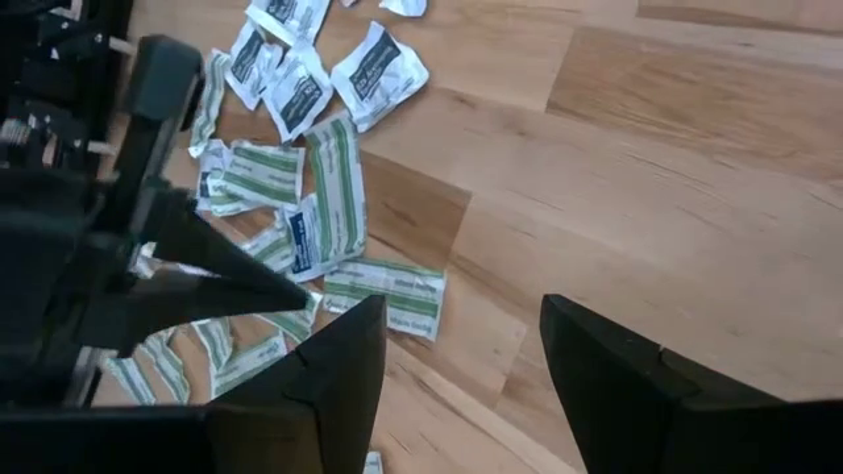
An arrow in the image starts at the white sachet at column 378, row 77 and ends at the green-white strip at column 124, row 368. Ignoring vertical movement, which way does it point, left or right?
left

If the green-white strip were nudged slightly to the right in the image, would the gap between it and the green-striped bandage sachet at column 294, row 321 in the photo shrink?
yes

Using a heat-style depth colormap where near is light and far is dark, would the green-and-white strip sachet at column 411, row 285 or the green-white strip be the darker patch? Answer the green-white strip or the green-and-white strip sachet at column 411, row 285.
the green-white strip

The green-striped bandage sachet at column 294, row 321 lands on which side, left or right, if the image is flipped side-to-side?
right

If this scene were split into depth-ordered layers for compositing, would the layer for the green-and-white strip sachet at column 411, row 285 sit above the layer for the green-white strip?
yes

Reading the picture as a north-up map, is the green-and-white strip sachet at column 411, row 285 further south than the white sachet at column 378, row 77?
yes

